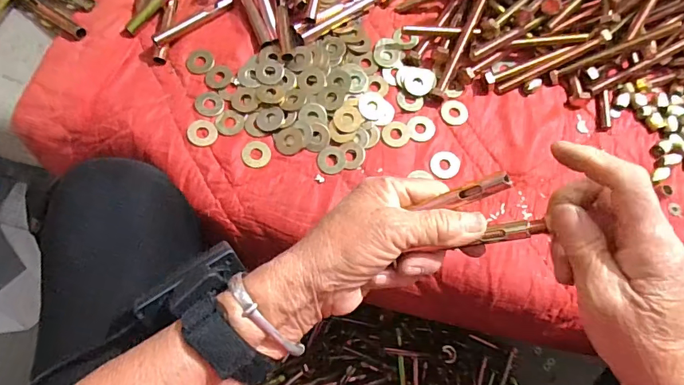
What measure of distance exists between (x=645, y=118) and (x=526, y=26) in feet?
0.450

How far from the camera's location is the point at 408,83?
16.11 inches

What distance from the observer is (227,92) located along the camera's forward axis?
1.319ft

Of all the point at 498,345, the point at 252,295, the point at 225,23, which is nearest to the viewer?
the point at 252,295

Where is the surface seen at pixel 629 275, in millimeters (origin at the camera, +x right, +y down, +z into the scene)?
(151, 44, 233)

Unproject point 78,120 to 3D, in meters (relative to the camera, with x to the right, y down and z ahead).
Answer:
(-0.230, -0.063, 0.389)

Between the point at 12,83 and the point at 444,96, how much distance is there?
40.2 centimetres

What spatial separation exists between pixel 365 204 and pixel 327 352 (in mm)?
461

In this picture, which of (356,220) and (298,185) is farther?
(298,185)

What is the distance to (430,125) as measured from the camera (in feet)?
1.311

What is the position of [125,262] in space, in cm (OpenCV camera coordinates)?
(-15.1, 4.9, 31.0)

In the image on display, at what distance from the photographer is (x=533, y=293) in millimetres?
359

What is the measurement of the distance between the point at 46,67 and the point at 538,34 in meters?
0.461

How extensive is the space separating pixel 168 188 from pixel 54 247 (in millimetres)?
86

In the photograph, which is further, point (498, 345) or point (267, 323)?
point (498, 345)

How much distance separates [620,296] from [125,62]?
0.426 meters

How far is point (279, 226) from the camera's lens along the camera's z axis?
1.213 ft

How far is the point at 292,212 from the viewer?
0.370 meters

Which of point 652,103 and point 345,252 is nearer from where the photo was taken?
point 345,252

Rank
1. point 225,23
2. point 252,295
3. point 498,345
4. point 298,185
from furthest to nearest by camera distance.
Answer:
point 498,345
point 225,23
point 298,185
point 252,295

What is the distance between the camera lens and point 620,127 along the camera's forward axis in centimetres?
40.8

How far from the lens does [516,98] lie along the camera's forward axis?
41.3cm

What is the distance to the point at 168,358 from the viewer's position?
0.801 ft
